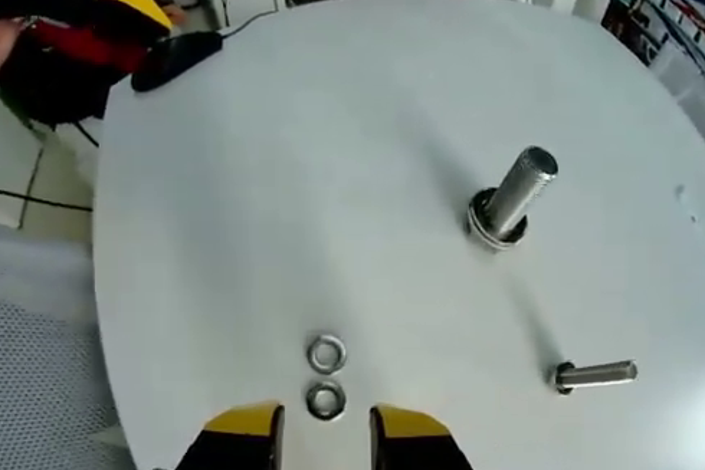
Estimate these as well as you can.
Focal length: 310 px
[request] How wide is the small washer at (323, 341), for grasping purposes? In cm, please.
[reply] 1.9
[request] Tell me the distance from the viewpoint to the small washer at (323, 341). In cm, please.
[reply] 14.9
